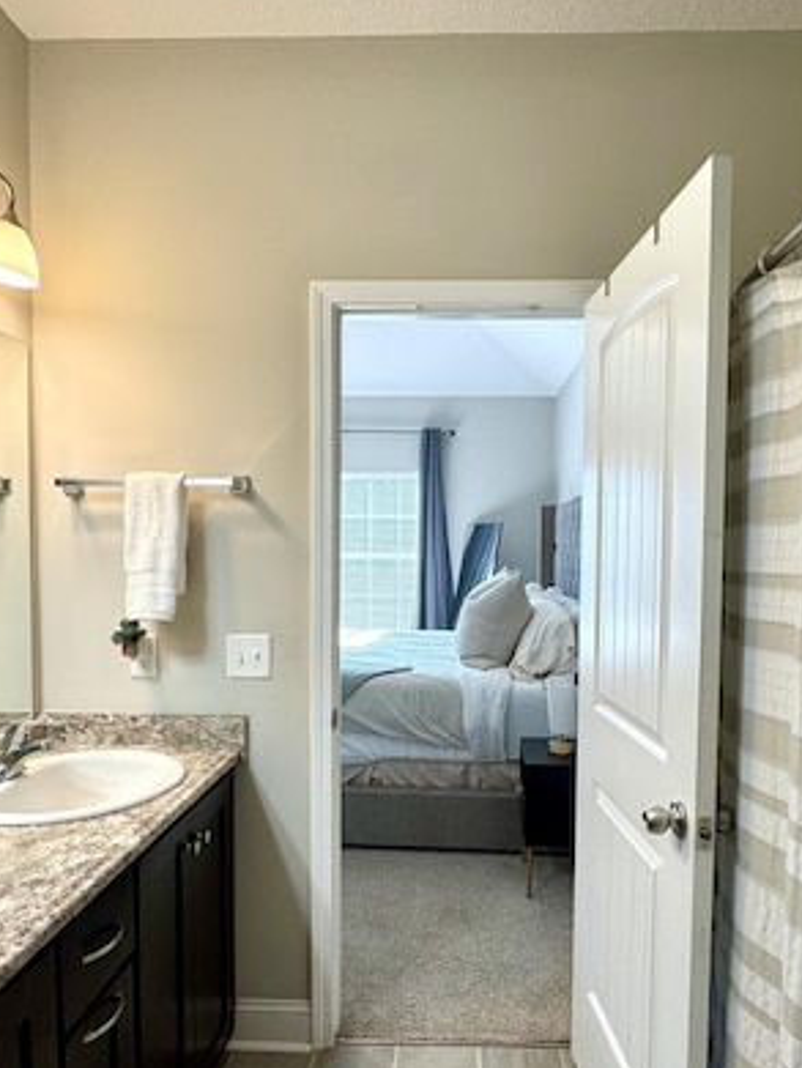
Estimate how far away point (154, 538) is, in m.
1.90
